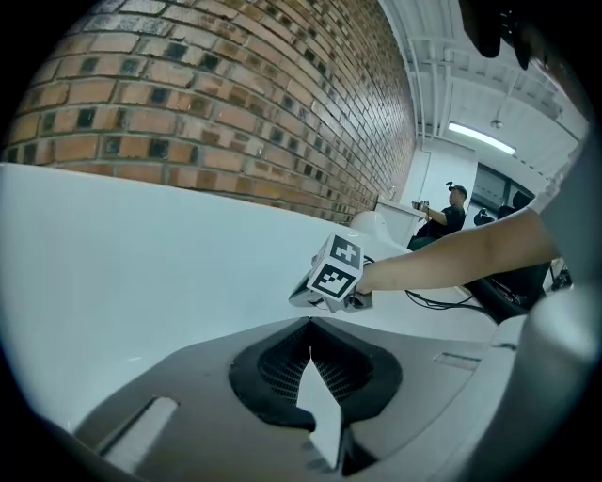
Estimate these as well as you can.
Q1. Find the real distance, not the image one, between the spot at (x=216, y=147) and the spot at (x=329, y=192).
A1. About 0.558 m.

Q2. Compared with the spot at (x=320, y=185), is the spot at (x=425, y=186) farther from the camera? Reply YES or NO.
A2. YES.

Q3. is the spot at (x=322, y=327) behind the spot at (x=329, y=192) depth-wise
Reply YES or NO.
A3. NO.

